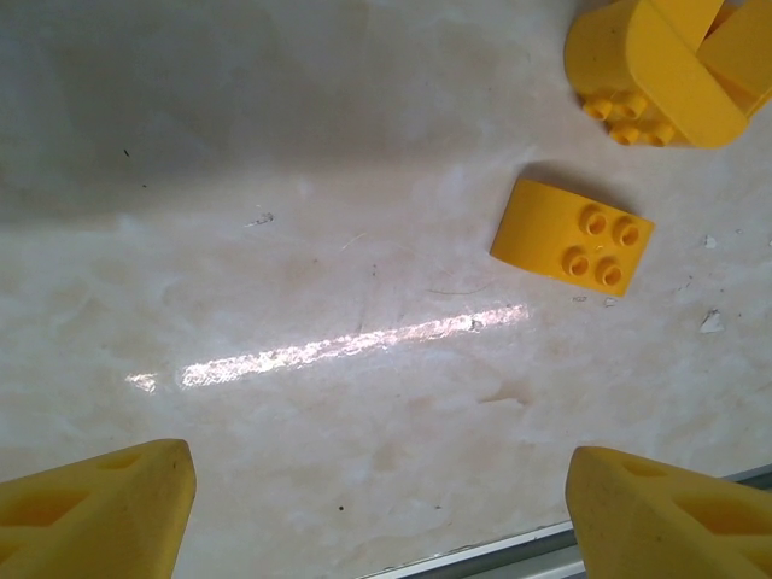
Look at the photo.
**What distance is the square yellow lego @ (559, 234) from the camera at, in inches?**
Close to 6.8in.

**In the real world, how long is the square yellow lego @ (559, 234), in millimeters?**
Somewhere around 57mm.

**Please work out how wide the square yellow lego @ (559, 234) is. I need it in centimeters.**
It measures about 3.0cm.

